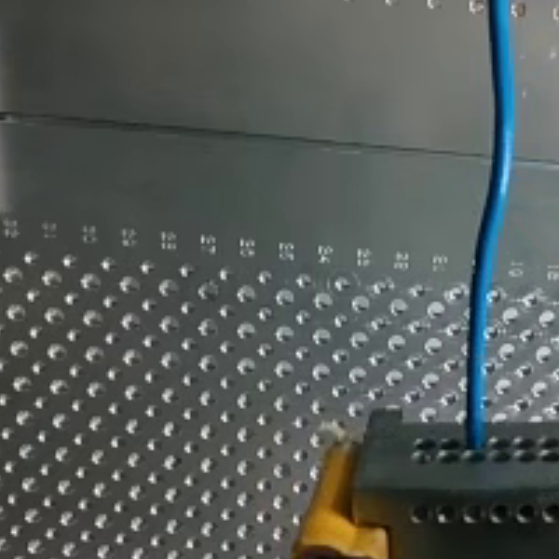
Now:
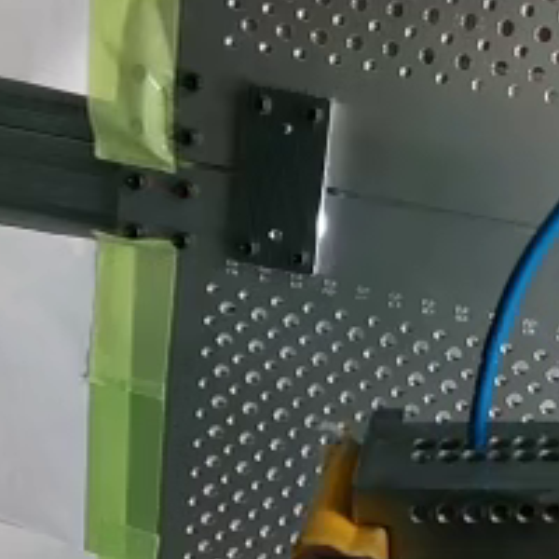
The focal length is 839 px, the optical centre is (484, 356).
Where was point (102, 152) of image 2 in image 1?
out of view
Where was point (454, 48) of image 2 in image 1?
out of view
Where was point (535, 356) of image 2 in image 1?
[260, 279]
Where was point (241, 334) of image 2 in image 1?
out of view
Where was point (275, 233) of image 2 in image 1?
out of view
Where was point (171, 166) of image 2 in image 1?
out of view
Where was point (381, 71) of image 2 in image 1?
out of view
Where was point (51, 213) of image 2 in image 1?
out of view
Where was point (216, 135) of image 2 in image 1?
out of view
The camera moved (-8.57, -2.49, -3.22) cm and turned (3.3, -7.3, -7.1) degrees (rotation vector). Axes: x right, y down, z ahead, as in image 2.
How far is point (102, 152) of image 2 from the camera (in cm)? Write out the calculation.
Match in image 1: out of view, so can't triangulate
Depth ≈ 49.3 cm
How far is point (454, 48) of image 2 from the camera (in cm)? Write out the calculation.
Match in image 1: out of view, so can't triangulate
Depth ≈ 45.0 cm
